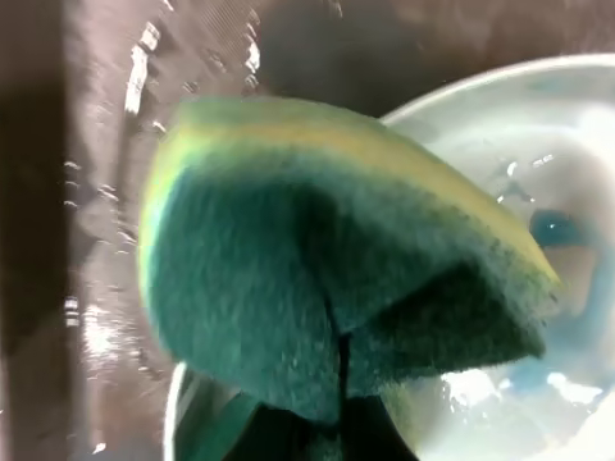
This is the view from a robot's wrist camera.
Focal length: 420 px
Comparing the spot at (x=294, y=222) with the spot at (x=418, y=40), the nearer to the camera is the spot at (x=294, y=222).
Of the spot at (x=159, y=404) and the spot at (x=295, y=342), the camera is closer to the spot at (x=295, y=342).
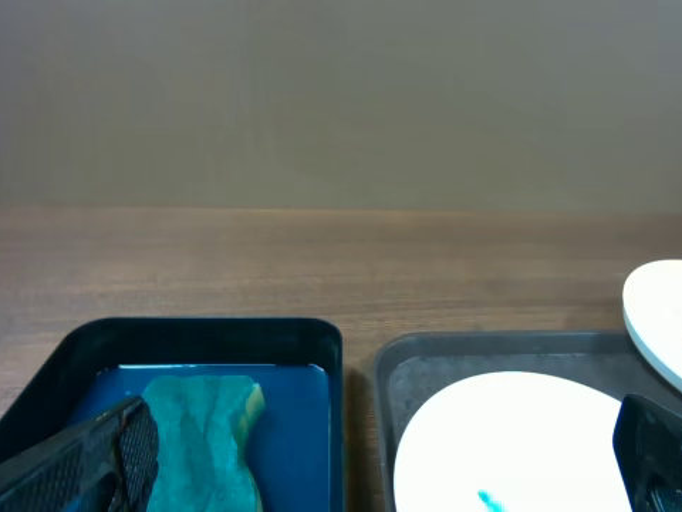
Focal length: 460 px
Comparing the spot at (x=677, y=344) with the spot at (x=334, y=134), the nearer to the camera is the spot at (x=677, y=344).
Of the spot at (x=648, y=451) and the spot at (x=422, y=141), the camera is closer to the spot at (x=648, y=451).
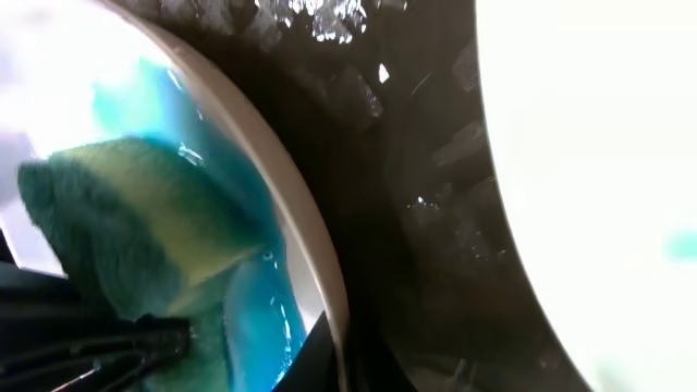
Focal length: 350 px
Comparing the spot at (x=56, y=77) with the spot at (x=63, y=296), the nearer to the camera is the spot at (x=63, y=296).
Of the spot at (x=151, y=186) and the spot at (x=217, y=289), the camera is closer to the spot at (x=151, y=186).
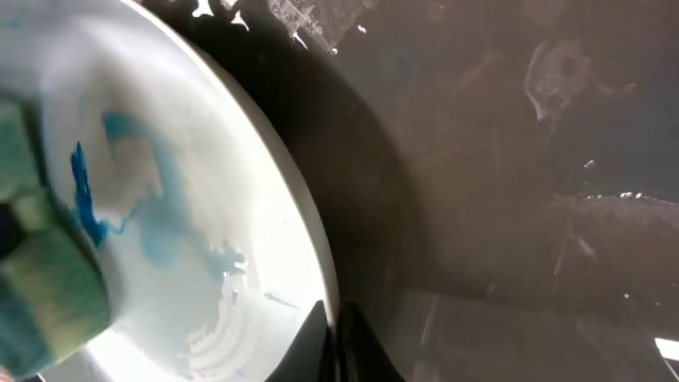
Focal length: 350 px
Comparing the spot at (x=497, y=18) with the spot at (x=126, y=152), the nearer to the camera is the spot at (x=497, y=18).
Of the spot at (x=542, y=244) and the spot at (x=36, y=50), the camera is closer to the spot at (x=542, y=244).
